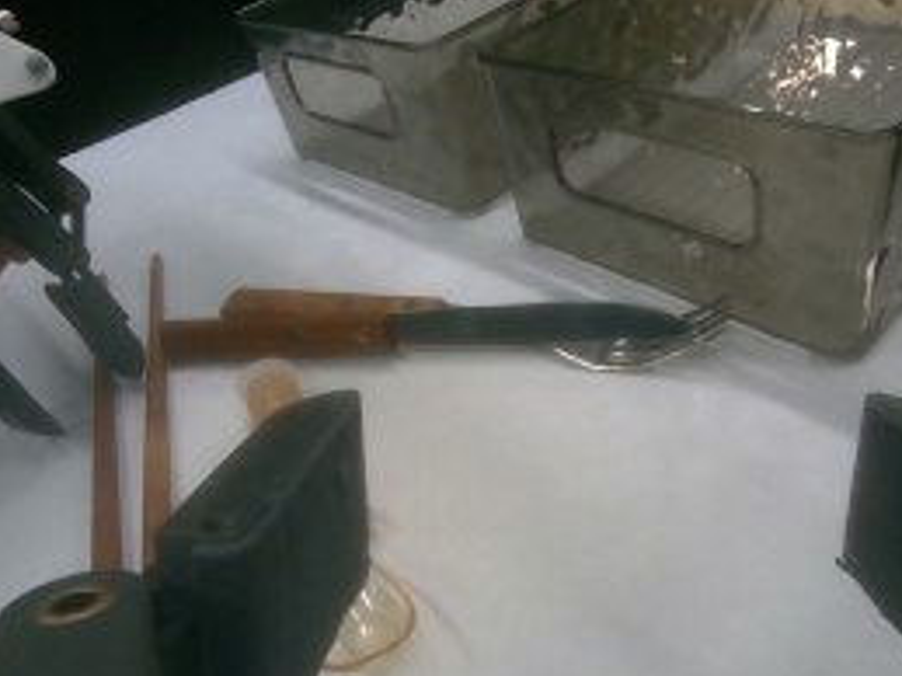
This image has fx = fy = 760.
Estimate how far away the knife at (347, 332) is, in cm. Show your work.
Real span: about 19.5 cm
Edges: (161, 339), (680, 320)
Span in the image = sqrt((680 - 161)^2 + (339 - 320)^2) = 519 px
Distance from the camera = focal length * real span / span in the image = 760 * 19.5 / 519 = 28.6 cm
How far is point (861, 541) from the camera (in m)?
0.097
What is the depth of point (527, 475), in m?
0.225
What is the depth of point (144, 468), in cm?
25.5
